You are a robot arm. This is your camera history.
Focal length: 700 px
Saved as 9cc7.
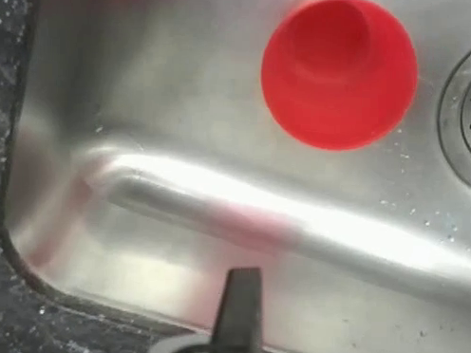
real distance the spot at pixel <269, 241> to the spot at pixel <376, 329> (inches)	3.5
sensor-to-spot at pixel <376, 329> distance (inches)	15.5
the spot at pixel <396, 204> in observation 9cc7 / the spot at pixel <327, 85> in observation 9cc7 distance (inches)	3.7
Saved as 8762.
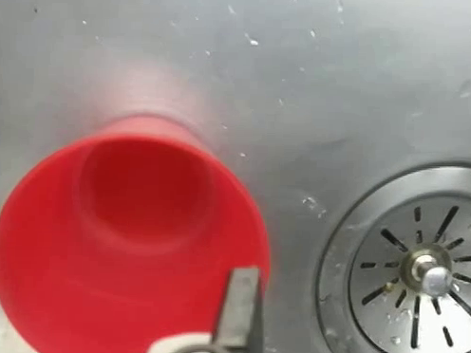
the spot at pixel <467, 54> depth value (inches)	10.6
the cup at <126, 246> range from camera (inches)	11.1
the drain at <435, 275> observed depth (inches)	11.6
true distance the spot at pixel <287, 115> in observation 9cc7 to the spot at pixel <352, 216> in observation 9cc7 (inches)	4.8
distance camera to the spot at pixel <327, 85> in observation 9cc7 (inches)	16.4
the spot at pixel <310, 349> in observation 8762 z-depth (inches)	11.9
